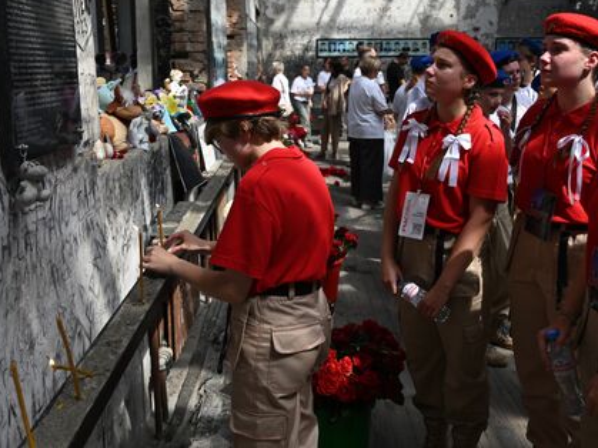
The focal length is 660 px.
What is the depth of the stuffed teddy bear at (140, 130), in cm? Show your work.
Endpoints: (142, 114), (144, 149)
True span: about 22.8 cm
Span in the image = sqrt((144 - 142)^2 + (149 - 114)^2) = 35 px
Distance = focal length * true span / span in the image = 660 * 22.8 / 35 = 429.9 cm
